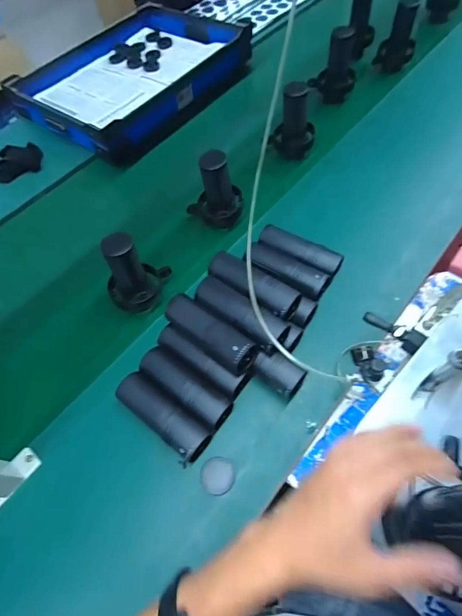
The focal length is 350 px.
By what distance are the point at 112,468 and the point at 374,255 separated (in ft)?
2.148

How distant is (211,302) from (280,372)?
0.156m

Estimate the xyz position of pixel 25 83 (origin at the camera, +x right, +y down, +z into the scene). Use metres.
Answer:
(-0.616, -0.669, 1.059)

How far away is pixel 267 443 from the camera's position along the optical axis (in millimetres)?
549

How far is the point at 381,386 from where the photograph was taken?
466 mm

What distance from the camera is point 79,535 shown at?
0.555 meters

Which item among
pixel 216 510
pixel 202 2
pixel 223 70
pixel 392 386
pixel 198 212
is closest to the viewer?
pixel 392 386

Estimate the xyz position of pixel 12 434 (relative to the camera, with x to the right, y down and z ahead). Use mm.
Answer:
(-404, 235, 644)

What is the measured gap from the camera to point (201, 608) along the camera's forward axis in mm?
272

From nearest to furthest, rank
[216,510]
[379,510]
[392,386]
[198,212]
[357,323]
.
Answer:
[379,510]
[392,386]
[216,510]
[357,323]
[198,212]

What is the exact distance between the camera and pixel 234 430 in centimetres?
57.2

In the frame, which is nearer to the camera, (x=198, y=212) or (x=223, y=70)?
(x=198, y=212)

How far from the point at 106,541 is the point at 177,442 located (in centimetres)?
21.1

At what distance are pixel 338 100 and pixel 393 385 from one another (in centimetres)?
95.5

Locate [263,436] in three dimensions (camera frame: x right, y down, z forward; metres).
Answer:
(0.051, 0.204, 0.557)

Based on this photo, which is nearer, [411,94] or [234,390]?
[234,390]

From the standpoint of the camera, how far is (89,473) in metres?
0.595

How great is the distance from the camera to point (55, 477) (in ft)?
1.907

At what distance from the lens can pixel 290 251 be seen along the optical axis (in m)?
0.685

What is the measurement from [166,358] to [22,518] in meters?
0.332

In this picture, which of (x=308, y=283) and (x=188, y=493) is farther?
(x=308, y=283)

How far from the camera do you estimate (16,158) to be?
0.951 metres

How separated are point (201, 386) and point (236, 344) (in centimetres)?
9.3
